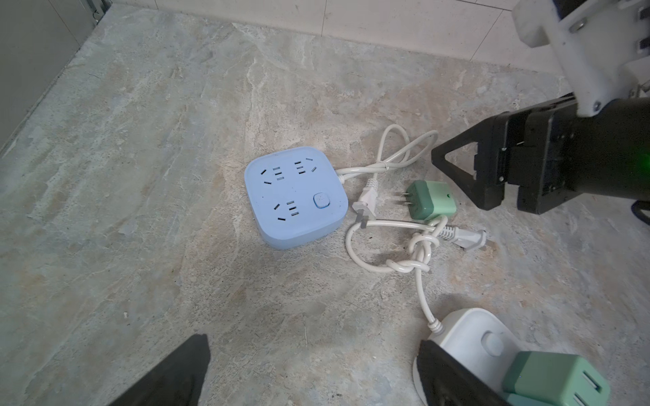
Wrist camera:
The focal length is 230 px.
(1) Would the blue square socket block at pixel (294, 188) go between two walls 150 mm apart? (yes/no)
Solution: Yes
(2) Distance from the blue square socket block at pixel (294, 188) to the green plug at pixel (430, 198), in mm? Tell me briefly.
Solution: Just about 157 mm.
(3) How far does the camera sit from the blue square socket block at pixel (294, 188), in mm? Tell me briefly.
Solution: Roughly 238 mm from the viewpoint.
